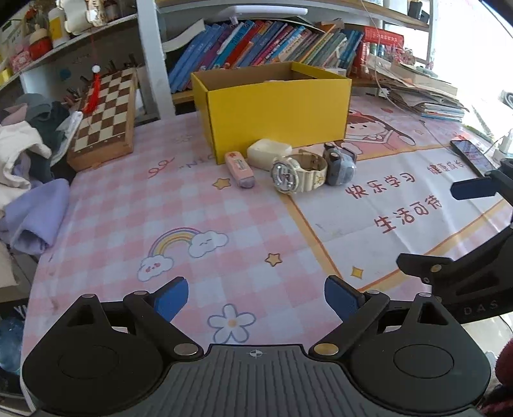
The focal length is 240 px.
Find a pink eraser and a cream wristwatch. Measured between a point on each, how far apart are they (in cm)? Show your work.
Pink eraser: at (239, 169), depth: about 31.3 cm
Cream wristwatch: at (298, 173), depth: about 26.7 cm
Difference across the image: about 7.2 cm
Depth difference = 31.3 - 26.7 = 4.6 cm
Distance = sqrt(difference across the image^2 + depth difference^2) = sqrt(7.2^2 + 4.6^2) = 8.5 cm
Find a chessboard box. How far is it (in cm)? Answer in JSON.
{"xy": [104, 115], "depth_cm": 39.4}
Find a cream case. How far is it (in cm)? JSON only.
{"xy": [268, 152], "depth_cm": 31.9}
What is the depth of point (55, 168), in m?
0.338
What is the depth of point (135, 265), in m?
0.231
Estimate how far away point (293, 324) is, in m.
0.183
